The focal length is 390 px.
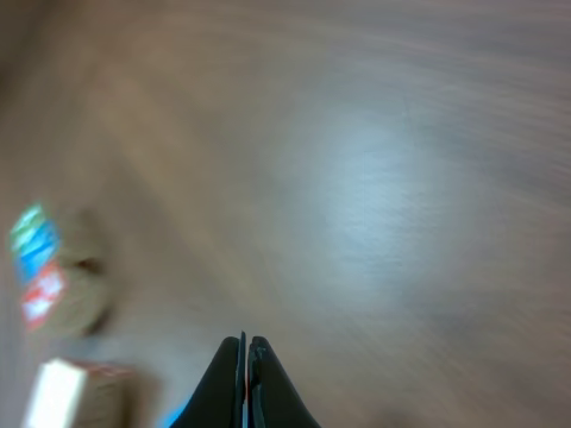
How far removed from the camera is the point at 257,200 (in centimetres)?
18.2

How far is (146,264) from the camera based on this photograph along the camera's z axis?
8.07 inches

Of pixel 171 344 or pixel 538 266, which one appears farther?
pixel 171 344

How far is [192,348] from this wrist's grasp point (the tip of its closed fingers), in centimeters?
8.7

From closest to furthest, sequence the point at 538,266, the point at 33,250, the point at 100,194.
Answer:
the point at 538,266 < the point at 33,250 < the point at 100,194

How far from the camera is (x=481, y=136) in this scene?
0.466ft

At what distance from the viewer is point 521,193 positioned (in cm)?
12.9

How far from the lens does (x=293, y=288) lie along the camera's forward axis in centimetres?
15.6

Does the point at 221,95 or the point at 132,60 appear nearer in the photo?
the point at 221,95

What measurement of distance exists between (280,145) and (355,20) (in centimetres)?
7.2

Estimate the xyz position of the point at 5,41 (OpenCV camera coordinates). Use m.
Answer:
(-0.383, -0.237, 0.486)

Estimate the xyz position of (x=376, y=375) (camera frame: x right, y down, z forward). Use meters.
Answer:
(0.030, 0.053, 0.131)

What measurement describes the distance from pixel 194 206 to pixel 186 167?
0.03 m

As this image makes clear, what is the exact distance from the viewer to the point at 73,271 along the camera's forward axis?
205 millimetres

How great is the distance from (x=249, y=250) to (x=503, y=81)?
117 mm

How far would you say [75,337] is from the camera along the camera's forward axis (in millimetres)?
215

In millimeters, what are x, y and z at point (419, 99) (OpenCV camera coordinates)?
(53, -46, 159)

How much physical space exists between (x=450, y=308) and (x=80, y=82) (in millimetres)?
358

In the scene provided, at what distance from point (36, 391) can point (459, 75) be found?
0.904 ft

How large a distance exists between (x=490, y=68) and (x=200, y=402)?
0.15 meters

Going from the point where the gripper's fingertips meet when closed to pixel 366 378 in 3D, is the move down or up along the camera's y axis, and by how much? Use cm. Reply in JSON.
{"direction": "down", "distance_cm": 2.0}

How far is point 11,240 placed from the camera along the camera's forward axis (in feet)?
0.99

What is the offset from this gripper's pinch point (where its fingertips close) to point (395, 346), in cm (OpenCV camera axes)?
(4.6, 0.9, 3.6)

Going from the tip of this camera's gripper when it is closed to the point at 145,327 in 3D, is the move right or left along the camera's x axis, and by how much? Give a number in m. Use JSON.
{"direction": "left", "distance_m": 0.061}

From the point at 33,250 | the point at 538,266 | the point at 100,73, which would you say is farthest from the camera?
the point at 100,73

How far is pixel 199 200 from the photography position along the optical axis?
0.20 meters

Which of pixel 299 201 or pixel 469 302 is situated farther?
pixel 299 201
